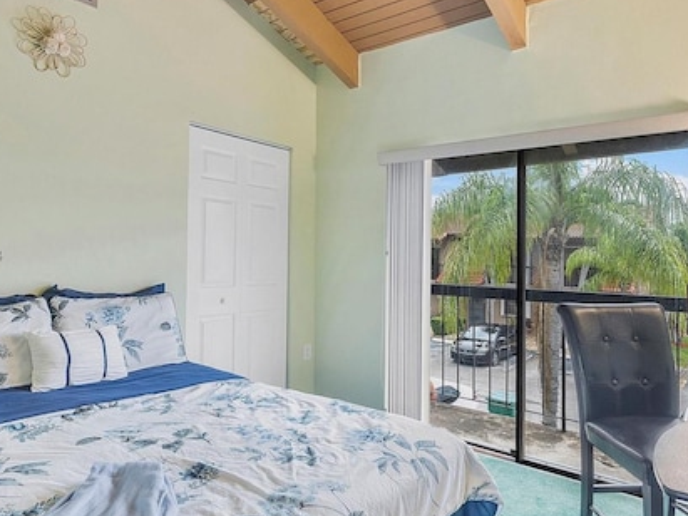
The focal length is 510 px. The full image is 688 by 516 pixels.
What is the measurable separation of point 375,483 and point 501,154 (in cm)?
240

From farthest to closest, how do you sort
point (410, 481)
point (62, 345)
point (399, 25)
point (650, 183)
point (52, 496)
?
1. point (399, 25)
2. point (650, 183)
3. point (62, 345)
4. point (410, 481)
5. point (52, 496)

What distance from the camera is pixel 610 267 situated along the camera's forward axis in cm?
292

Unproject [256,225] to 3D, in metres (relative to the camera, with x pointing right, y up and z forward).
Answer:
(-0.63, 0.23, 3.66)

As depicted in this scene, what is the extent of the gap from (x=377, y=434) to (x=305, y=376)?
2.35m

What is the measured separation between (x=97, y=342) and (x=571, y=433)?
270 cm

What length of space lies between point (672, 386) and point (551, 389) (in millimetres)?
922

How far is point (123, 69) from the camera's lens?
9.34 ft

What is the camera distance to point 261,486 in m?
1.32

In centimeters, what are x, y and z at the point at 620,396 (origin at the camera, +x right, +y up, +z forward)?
(120, -60, 229)

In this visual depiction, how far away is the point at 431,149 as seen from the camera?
3396mm

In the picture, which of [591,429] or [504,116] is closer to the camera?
[591,429]

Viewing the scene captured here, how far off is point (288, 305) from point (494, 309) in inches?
59.1

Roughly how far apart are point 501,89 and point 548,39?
36 cm

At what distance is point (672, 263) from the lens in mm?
2764

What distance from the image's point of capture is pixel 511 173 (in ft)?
10.6

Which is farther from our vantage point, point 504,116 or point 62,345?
point 504,116

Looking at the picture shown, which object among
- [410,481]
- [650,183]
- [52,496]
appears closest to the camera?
[52,496]

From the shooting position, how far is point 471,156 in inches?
134

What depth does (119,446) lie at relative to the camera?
1.55 meters

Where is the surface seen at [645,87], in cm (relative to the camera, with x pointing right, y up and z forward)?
(155, 88, 272)

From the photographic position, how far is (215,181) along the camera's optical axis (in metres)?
3.38

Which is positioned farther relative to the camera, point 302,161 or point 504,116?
point 302,161
